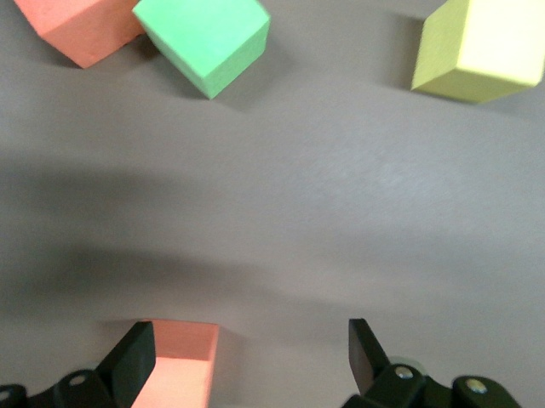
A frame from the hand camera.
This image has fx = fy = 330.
(1) how far left-right is the yellow block at x=481, y=54 relative to the hand
I need it in cm. Roughly is fine. Return JSON. Positive means right.
Solution: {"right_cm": 15}
(2) In the tool frame, what's the up-or-down component of the offset to the green cube at x=213, y=38 from the tool axis? I need it in cm. Roughly is fine. Return JSON. Use signs: + is down.
Solution: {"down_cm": -16}
(3) The orange block at x=88, y=30 is to the right of the end effector, true? Return JSON.
Solution: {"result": false}
(4) How far is the yellow block at x=481, y=54 in front of your fingers, counting only the gripper's forward direction? I need it in cm. Roughly is fine. Return JSON.
Solution: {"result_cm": 8}
(5) How deep is the green cube at x=213, y=38 relative to the fingertips, in the gripper's pointing direction? I need it in cm. Roughly is fine. Return JSON.
Solution: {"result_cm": 6}
